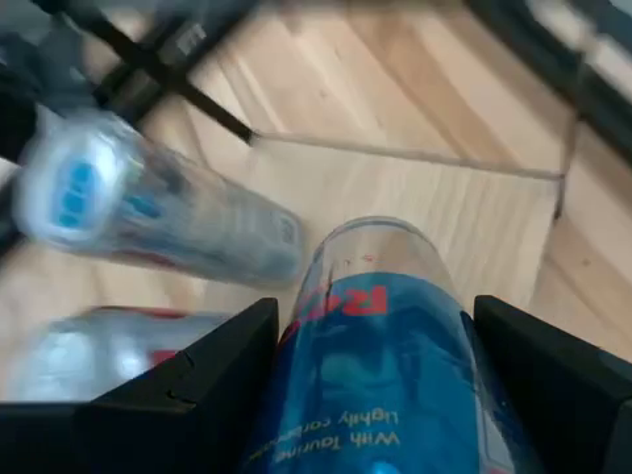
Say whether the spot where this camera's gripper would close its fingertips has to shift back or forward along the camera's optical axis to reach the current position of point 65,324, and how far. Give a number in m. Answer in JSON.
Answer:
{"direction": "forward", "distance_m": 0.055}

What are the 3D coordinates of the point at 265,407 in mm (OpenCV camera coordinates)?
(-9, 30, 75)

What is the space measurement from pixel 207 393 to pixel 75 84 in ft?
1.58

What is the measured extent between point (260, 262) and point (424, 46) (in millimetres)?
199

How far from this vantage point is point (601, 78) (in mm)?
227

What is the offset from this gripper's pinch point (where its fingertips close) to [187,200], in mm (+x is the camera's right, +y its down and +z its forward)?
(-68, -34, 67)

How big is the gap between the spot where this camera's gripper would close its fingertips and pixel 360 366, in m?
0.04

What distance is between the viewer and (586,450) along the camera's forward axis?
6.3 cm

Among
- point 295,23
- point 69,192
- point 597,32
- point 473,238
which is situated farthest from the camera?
point 295,23

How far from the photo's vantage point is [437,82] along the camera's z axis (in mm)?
291

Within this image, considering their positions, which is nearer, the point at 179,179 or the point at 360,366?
the point at 360,366

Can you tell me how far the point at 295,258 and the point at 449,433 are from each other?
197 millimetres

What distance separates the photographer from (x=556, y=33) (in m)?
0.24

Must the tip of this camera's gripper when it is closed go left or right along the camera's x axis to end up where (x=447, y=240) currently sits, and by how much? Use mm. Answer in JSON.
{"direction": "right", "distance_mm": 53}

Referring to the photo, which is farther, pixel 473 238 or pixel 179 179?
pixel 473 238

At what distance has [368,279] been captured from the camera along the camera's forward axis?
92 mm

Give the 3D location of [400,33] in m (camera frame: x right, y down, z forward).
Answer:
(0.064, -0.151, 0.314)

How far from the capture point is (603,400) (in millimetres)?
58

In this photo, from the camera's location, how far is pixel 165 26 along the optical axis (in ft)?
1.37

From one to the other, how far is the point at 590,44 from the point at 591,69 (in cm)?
1.9

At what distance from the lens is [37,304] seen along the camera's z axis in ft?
1.50

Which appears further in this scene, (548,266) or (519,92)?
(519,92)

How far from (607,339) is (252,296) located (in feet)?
0.68

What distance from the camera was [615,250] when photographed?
22.2 cm

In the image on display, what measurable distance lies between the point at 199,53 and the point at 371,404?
0.41 metres

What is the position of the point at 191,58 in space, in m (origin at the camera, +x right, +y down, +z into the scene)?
(-0.115, -0.166, 0.403)

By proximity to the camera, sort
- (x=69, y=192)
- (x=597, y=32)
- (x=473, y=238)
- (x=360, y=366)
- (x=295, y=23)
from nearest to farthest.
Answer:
(x=360, y=366) < (x=69, y=192) < (x=473, y=238) < (x=597, y=32) < (x=295, y=23)
